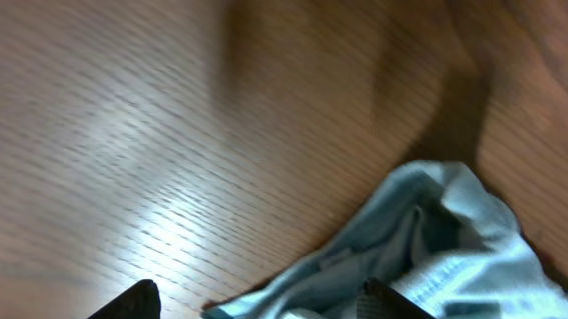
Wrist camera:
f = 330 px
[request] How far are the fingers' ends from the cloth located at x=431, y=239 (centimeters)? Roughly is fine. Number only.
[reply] 11
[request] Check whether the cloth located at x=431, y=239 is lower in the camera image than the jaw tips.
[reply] no
